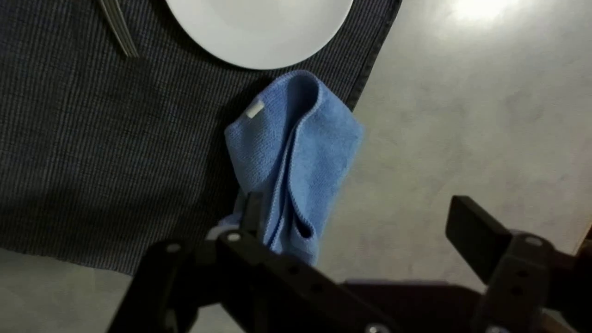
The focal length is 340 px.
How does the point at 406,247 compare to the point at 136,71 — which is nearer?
the point at 136,71

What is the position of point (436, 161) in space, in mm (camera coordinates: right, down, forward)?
(136, -6, 325)

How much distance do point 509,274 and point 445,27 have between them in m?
0.254

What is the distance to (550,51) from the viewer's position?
0.313 metres

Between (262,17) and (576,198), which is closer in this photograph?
(262,17)

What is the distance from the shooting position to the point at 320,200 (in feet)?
0.892

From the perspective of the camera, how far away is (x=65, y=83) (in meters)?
0.238

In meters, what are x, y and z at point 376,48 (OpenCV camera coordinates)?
(0.065, -0.096, 0.273)

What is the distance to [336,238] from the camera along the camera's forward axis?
329 millimetres

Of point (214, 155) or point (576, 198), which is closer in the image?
point (214, 155)

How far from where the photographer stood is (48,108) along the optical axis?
9.57 inches

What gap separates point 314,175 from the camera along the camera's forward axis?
0.878 feet

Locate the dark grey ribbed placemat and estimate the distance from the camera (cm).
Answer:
(115, 138), 25.7 cm

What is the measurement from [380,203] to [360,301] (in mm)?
260

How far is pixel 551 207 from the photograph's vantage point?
375mm

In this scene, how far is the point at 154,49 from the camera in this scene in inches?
9.55

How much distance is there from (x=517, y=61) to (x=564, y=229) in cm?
21.4

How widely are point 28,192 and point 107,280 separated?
9.6cm
